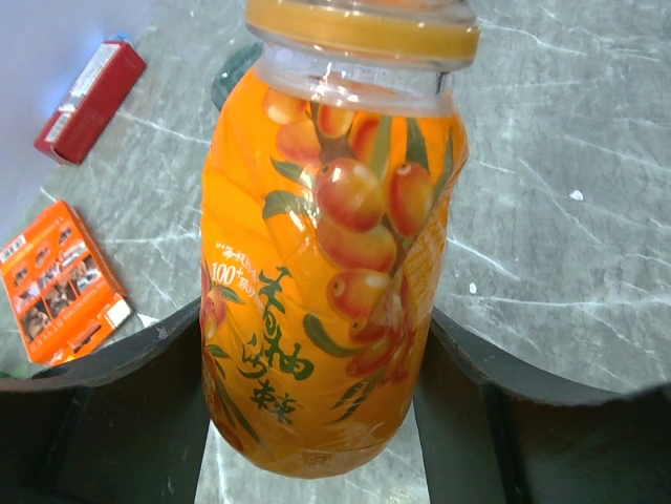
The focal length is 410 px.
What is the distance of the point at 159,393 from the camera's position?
0.295 ft

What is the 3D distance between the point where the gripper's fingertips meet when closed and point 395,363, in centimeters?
6.2

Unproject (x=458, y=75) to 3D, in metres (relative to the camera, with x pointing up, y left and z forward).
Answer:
(0.175, -0.122, 0.399)

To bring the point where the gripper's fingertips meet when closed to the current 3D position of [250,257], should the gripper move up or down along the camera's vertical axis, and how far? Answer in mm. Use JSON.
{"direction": "up", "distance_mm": 17}

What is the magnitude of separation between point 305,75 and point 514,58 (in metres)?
0.395

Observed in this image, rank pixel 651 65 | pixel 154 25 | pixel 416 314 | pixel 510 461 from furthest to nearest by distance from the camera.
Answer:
1. pixel 154 25
2. pixel 651 65
3. pixel 416 314
4. pixel 510 461

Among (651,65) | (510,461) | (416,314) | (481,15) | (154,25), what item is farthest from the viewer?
(154,25)

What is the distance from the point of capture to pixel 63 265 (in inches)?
16.70

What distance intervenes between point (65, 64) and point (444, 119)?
0.686 m

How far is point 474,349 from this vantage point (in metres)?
0.094

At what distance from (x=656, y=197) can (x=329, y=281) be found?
0.320m

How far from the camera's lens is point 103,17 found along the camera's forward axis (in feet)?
1.988

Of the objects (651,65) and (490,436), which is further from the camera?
(651,65)

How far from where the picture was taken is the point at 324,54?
2.62 inches

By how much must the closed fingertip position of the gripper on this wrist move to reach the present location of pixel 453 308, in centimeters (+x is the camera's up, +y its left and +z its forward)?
(-2.2, -9.3, 15.1)

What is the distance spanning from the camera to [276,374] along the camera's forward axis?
0.082 meters

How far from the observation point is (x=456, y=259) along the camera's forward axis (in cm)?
31.6

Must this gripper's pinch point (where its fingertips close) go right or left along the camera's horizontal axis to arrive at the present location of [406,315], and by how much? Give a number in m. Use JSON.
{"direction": "right", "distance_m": 0.021}

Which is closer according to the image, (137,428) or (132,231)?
(137,428)

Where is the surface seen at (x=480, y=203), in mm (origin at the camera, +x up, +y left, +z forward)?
(41, -118, 331)

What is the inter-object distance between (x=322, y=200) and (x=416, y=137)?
0.062ft

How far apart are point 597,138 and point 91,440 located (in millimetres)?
378

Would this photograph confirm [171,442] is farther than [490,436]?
Yes

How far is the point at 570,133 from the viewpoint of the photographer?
1.090 ft

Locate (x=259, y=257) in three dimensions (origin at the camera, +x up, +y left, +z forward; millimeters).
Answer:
(-1, 14, 74)

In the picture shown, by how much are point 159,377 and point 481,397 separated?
6.7cm

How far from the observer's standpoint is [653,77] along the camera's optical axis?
331mm
